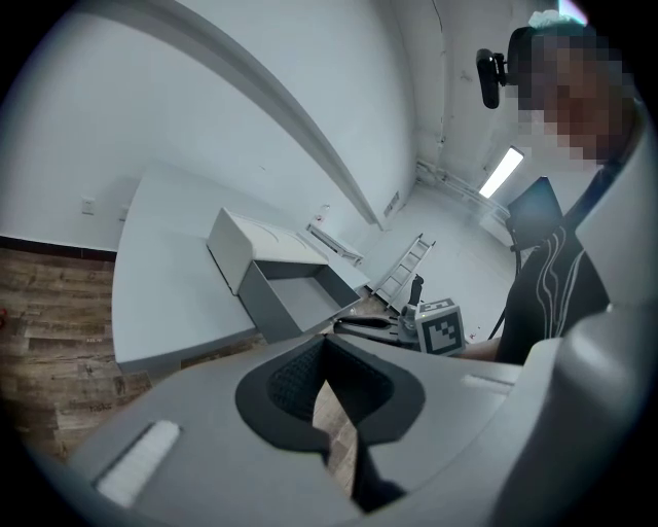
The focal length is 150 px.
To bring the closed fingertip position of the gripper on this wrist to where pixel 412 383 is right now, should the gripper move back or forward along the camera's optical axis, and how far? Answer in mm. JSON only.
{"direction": "back", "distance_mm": 61}

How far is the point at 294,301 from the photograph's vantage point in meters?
0.279

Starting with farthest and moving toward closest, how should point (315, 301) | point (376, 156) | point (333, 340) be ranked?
point (376, 156)
point (315, 301)
point (333, 340)

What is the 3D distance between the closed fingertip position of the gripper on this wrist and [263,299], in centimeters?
10.6

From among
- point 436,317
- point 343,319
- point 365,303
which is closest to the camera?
point 436,317

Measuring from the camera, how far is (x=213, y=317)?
0.150 m

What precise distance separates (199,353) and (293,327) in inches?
4.21

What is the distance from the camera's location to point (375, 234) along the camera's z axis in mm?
3384

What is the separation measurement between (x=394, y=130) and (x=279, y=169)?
159.5 centimetres

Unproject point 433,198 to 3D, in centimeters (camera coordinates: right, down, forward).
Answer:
(245.2, -148.9, 306.8)

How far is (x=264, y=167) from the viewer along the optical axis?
1.008 m

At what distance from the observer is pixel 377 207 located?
98.73 inches

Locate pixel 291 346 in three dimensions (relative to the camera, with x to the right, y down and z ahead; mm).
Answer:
(-23, 53, 89)

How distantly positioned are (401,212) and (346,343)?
3.907 meters

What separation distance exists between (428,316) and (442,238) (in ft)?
12.073

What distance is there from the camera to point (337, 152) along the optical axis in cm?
123.5

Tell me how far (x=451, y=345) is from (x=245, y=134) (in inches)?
51.11

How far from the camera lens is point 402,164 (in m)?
2.201

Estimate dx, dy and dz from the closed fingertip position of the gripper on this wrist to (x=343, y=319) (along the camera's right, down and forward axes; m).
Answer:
(0.019, 0.046, 0.146)

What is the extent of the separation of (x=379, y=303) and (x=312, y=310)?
3.243 m

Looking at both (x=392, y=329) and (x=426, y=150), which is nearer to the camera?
(x=392, y=329)

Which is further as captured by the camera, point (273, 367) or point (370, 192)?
point (370, 192)

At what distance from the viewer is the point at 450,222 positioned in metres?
2.862

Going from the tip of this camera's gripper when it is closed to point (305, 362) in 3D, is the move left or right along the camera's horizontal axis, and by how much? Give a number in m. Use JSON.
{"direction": "left", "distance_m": 0.021}

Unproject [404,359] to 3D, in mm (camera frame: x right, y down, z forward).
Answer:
(39, 51, 68)

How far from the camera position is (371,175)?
181.7cm

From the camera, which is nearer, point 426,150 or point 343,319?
point 343,319
